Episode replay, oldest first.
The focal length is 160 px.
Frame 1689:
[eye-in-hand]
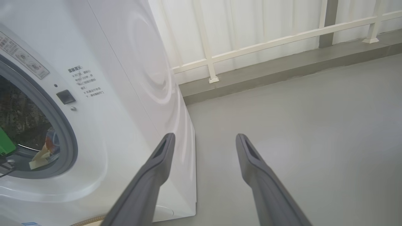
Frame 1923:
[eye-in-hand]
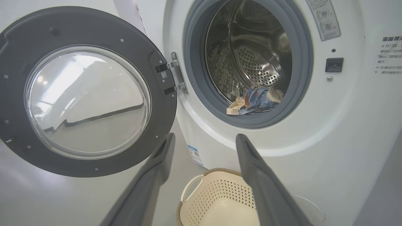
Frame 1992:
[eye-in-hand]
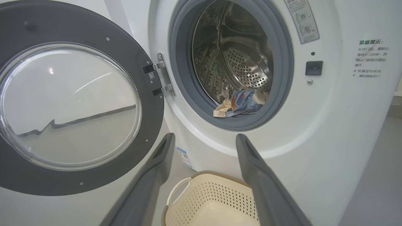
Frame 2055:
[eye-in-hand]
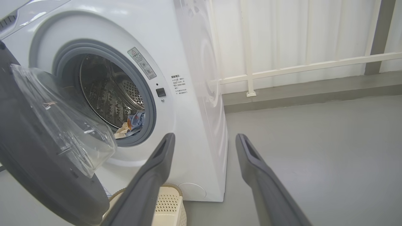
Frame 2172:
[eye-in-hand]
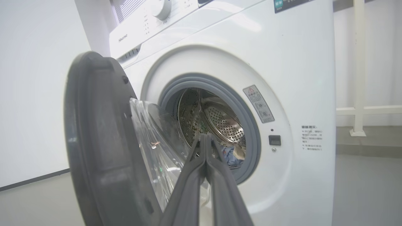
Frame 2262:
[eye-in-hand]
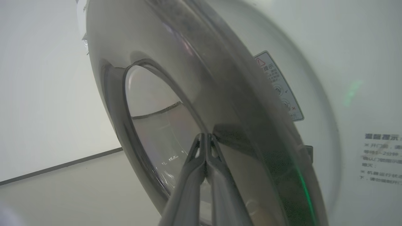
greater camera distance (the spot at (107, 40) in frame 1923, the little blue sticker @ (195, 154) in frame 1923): the little blue sticker @ (195, 154) in frame 1923
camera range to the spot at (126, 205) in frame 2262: 94.7 cm
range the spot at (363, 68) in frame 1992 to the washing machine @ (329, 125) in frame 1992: 9.6 cm
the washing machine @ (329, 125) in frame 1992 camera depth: 24.6 cm
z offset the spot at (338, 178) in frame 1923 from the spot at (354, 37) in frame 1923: 10.2 cm
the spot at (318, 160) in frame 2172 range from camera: 26.4 cm
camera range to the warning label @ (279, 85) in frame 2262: 16.6 cm
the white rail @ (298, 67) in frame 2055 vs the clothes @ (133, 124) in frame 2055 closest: the clothes
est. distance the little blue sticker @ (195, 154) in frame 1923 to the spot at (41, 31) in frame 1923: 62.9 cm
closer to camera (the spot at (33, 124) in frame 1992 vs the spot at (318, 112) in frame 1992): the spot at (318, 112) in frame 1992
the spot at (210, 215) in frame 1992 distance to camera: 55.7 cm
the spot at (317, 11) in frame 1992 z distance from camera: 20.2 cm
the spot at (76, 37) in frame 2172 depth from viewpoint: 139.0 cm
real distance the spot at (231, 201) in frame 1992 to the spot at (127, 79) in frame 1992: 52.3 cm
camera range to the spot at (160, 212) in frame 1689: 45.2 cm
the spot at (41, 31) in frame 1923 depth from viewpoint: 32.7 cm
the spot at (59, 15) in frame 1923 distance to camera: 33.2 cm
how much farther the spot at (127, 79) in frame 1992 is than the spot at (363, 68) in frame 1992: 26.0 cm
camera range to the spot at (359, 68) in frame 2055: 110.9 cm
